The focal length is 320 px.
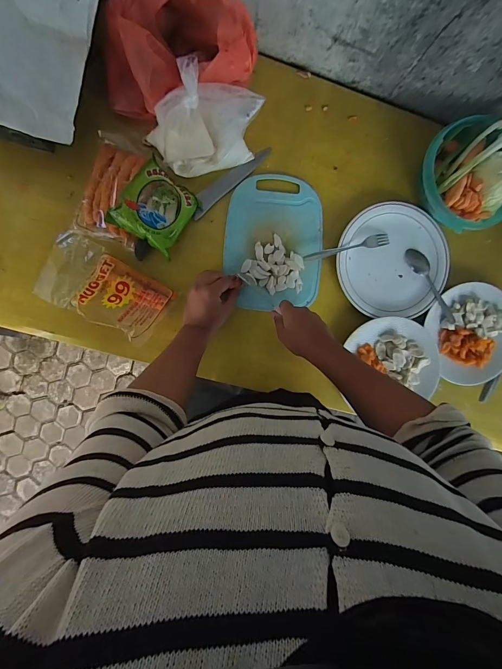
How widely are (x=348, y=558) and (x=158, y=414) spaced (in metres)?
0.24

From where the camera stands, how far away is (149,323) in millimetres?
552

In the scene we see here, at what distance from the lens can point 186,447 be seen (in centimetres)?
26.6

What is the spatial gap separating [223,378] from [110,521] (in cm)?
41.8

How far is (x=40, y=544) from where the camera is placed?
0.19m

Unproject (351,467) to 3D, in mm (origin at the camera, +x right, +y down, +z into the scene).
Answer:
(76, 101, 241)

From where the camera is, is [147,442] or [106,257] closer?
[147,442]

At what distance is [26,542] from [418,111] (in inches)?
33.36

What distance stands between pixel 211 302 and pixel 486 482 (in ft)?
1.39

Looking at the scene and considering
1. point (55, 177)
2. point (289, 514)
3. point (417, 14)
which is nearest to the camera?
point (289, 514)

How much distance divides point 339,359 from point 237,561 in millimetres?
341

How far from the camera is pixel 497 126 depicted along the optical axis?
0.56 metres

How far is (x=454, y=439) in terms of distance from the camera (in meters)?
0.35

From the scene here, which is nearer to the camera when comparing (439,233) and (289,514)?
(289,514)

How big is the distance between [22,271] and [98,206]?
6.85 inches

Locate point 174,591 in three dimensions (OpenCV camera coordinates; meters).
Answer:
(-0.039, 0.131, 0.162)

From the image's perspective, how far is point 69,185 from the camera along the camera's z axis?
0.55 metres

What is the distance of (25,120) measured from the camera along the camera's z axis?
45.2cm

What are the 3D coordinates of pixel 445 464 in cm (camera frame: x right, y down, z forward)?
(20.1, 13.4, 32.8)

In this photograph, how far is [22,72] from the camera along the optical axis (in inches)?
17.24

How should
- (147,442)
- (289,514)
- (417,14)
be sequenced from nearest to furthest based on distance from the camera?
(289,514)
(147,442)
(417,14)

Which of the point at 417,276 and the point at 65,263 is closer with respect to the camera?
the point at 65,263

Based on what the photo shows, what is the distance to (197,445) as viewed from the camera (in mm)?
263
